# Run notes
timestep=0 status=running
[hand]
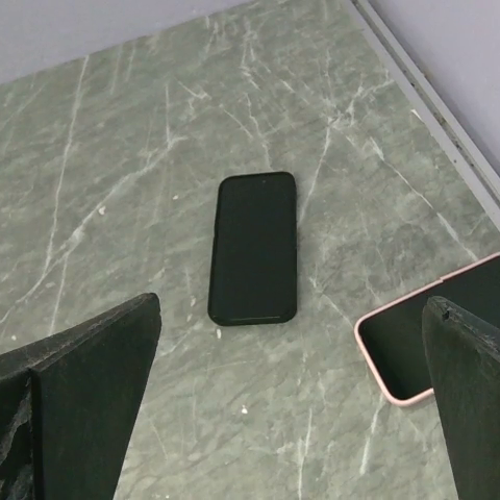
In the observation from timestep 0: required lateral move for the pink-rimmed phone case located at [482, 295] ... Right.
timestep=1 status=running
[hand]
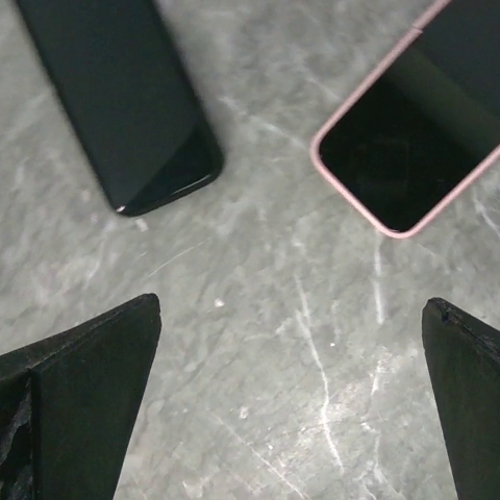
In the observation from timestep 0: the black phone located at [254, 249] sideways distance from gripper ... Left by 43 mm.
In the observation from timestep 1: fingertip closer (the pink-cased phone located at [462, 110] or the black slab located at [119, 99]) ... The pink-cased phone.
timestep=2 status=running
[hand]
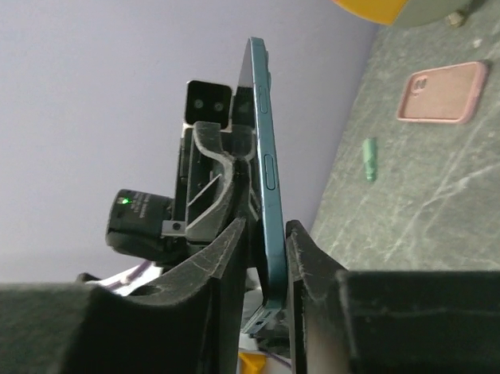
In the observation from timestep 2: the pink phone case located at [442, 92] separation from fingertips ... 416 mm.
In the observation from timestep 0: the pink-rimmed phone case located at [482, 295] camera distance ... 367 mm.
